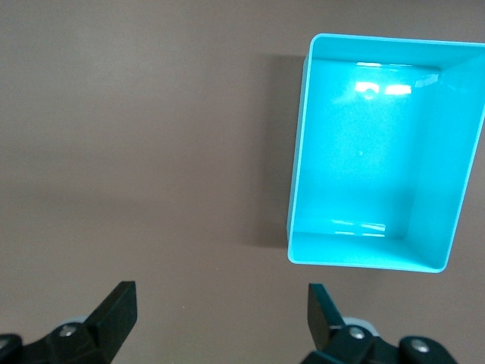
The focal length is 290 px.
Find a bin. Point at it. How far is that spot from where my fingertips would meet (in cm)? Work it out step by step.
Where the fingertips would meet: pixel (225, 290), depth ≈ 16.4 cm
Bin: pixel (299, 151), depth ≈ 41.0 cm
Ahead = object depth - fingertip depth = 41.0 - 16.4 = 24.6 cm
Right of the fingertips ≈ 8.8 cm
Down from the fingertips ≈ -10.4 cm
Straight-line distance = √(ahead² + right² + down²) = √(24.6² + 8.8² + (-10.4)²) = 28.1 cm
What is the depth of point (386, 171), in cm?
50.5
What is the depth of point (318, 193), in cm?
51.9
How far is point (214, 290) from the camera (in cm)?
56.9
